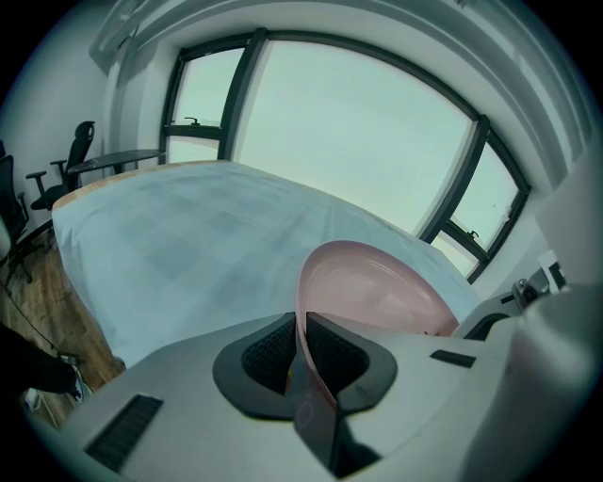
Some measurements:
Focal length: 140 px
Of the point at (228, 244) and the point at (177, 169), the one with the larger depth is the point at (177, 169).
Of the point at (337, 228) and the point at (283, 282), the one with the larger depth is the point at (337, 228).
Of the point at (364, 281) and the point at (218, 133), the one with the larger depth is the point at (218, 133).
